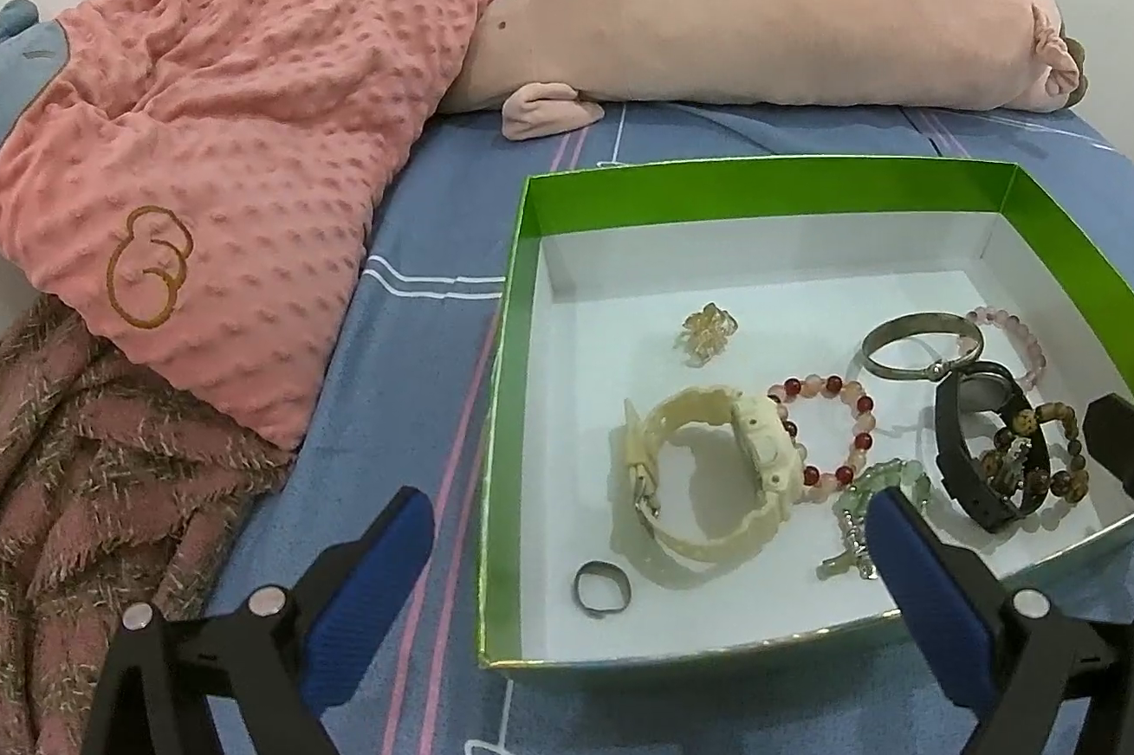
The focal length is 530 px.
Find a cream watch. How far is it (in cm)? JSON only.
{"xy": [774, 460], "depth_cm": 16.8}
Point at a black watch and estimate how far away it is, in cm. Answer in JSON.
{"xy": [981, 385], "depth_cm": 19.9}
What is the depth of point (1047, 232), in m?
0.22
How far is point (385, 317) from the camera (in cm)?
27.7
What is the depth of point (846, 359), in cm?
24.3
